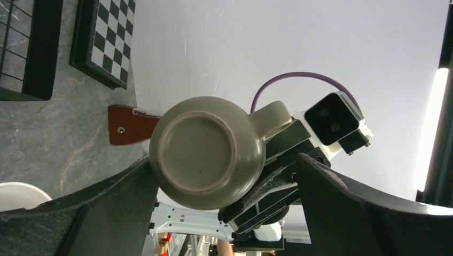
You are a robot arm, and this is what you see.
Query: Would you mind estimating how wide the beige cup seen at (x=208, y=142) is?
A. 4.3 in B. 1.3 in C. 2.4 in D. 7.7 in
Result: C. 2.4 in
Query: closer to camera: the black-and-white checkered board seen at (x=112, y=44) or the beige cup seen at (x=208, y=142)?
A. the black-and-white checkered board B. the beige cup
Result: B. the beige cup
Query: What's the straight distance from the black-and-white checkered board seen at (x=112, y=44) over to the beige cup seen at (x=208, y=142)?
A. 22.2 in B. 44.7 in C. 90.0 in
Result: A. 22.2 in
